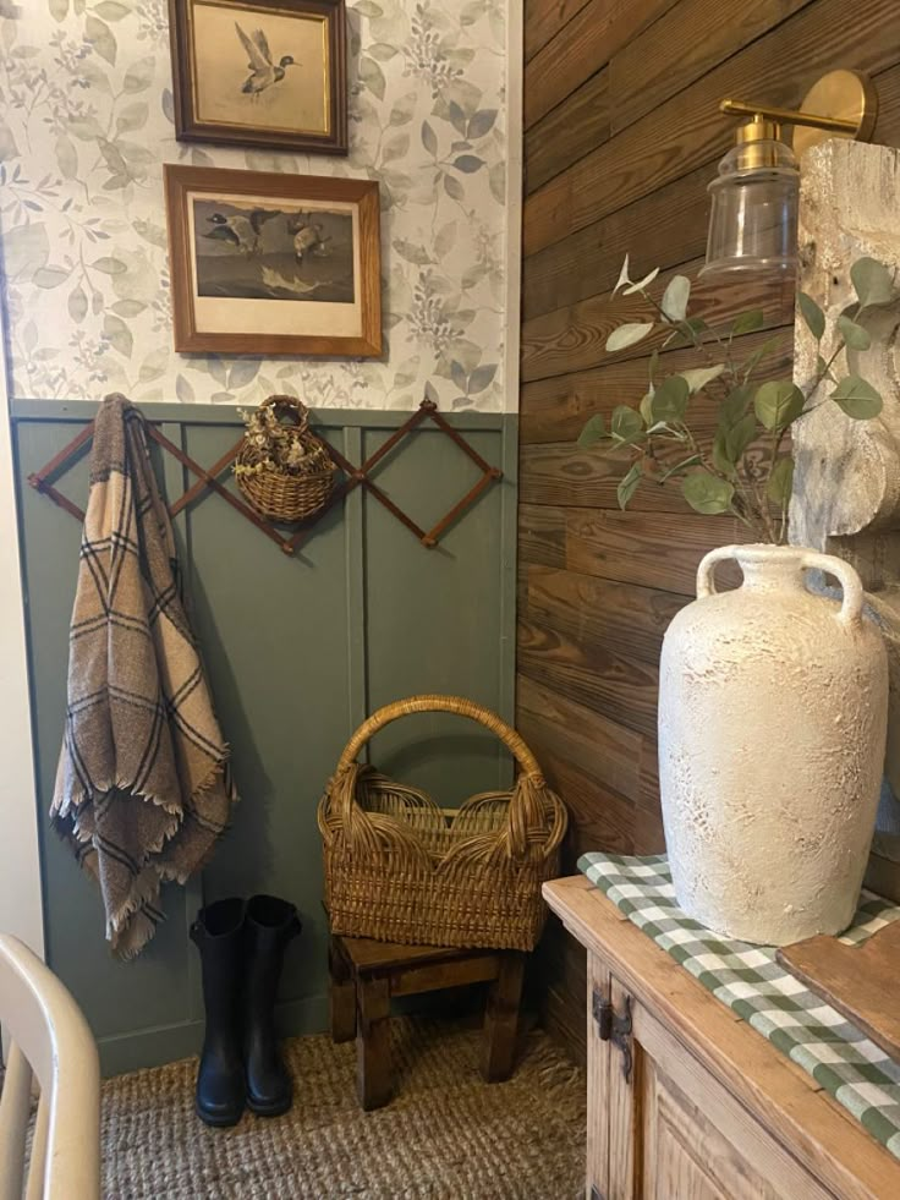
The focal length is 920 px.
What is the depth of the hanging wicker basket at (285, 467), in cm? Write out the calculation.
Edges: (285, 395), (285, 524)
True span ≈ 25.7 cm
Apparent span = 524 - 395 = 129 px
Distance from the camera = focal length × true span / apparent span = 920 × 25.7 / 129 = 183.3 cm
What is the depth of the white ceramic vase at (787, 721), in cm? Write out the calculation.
Edges: (772, 545), (772, 947)
True span ≈ 37.3 cm
Apparent span = 947 - 545 = 402 px
Distance from the camera = focal length × true span / apparent span = 920 × 37.3 / 402 = 85.4 cm
